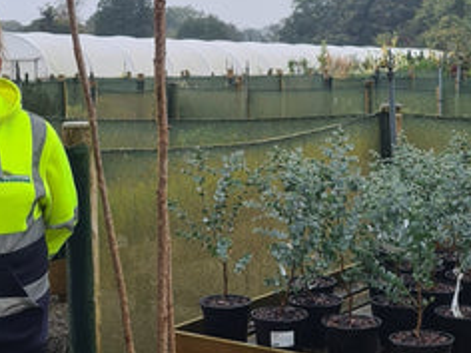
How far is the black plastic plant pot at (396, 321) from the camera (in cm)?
345.0
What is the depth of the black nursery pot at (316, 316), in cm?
343.2
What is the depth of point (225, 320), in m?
3.44
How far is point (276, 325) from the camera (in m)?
3.27
